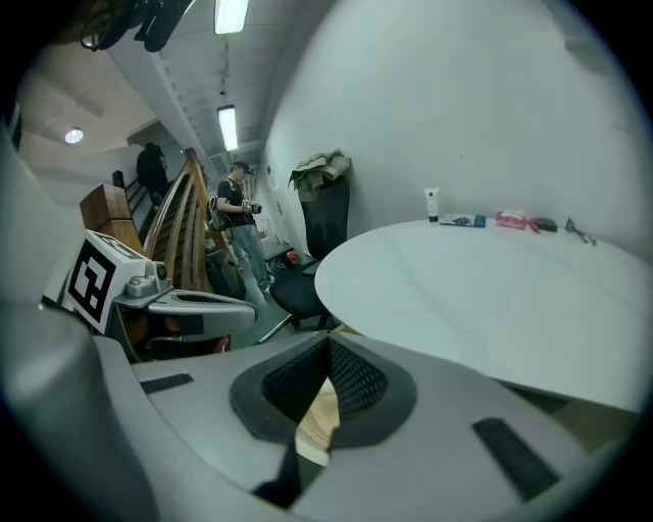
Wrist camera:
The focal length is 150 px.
**Question:** Tell which is farther away: the small tube located at (432,203) or point (216,165). Answer in a sentence.
**Answer:** Out of the small tube located at (432,203) and point (216,165), the one further from the camera is point (216,165).

**Question:** depth of point (218,283)
Give it in millimeters. Roughly is fine. Answer in a sentence.
**Answer:** The distance between the lens and point (218,283) is 1566 mm.

**Question:** From where this photo was taken, how far away is point (441,162) (millimeters)? Roughly is fine. Answer in a sentence.
**Answer:** In camera coordinates, point (441,162) has a depth of 456 mm.

**Question:** Who is nearer to the camera, point (388,228) or point (228,148)? Answer in a sentence.
**Answer:** From the camera's viewpoint, the closer of point (388,228) and point (228,148) is point (388,228).

